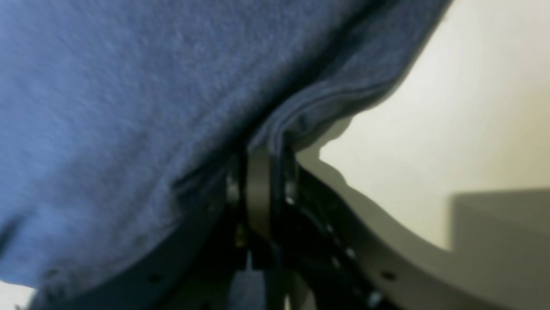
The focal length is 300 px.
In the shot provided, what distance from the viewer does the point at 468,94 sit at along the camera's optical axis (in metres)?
0.10

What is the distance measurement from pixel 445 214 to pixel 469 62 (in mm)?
55

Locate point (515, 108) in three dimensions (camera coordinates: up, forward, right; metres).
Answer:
(0.015, 0.096, 0.080)

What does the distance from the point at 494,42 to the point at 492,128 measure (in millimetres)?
28

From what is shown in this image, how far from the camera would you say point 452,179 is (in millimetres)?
108

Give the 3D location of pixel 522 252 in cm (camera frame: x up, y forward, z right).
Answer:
(-3.4, 10.1, 8.8)

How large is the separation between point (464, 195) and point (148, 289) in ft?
0.35

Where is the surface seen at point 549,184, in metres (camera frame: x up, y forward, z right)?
(-0.010, 0.094, 0.091)

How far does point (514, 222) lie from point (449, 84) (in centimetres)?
5.4

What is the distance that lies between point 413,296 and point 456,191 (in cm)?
7.1

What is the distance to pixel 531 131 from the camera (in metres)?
0.10

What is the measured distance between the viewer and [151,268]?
0.06m

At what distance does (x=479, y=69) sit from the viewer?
9.9cm

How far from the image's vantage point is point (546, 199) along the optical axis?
9.5cm

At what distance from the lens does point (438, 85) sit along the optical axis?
0.10 metres

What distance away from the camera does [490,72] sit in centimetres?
9.8

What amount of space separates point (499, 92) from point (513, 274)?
6.5cm

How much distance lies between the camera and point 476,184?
105mm
